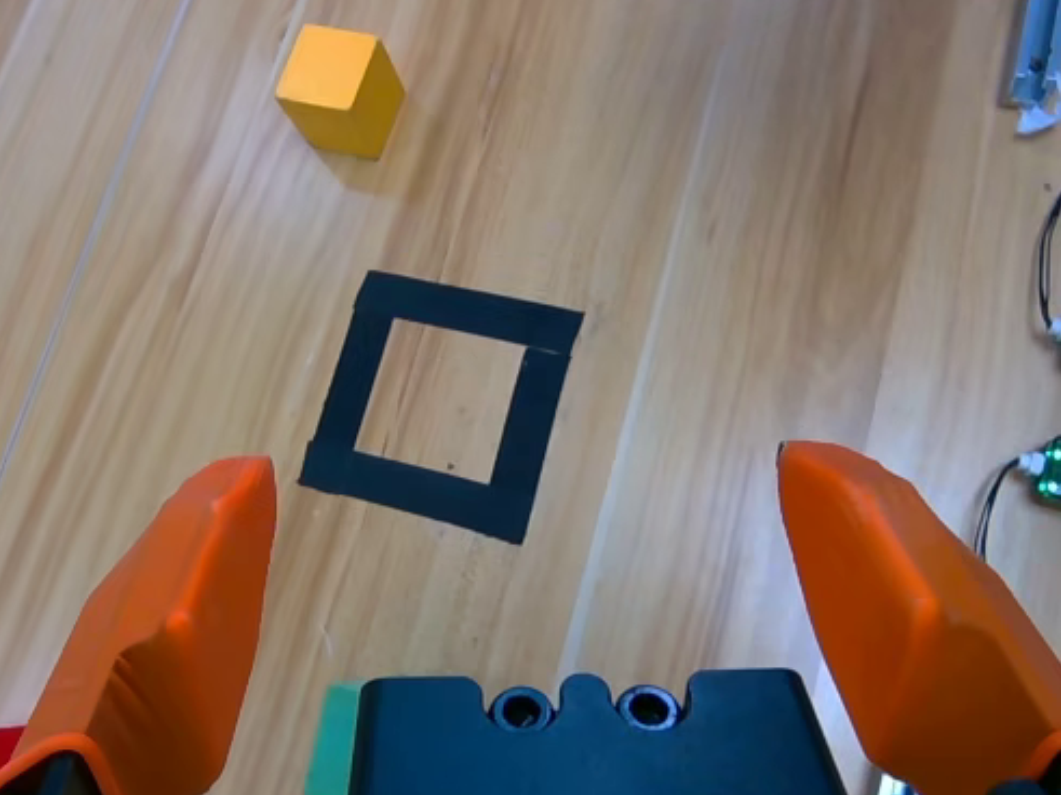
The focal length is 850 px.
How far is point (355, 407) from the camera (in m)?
0.375
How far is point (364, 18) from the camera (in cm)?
42.6
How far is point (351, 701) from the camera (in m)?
0.302
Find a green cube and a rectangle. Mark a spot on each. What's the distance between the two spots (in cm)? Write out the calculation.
Green cube: pixel (331, 746), depth ≈ 30.1 cm
Rectangle: pixel (474, 310), depth ≈ 37.4 cm
Gap across the image ≈ 17.3 cm
Depth gap = 37.4 − 30.1 = 7.3 cm
Distance = √(gap across the image² + depth gap²) = √(17.3² + 7.3²) = 18.8 cm
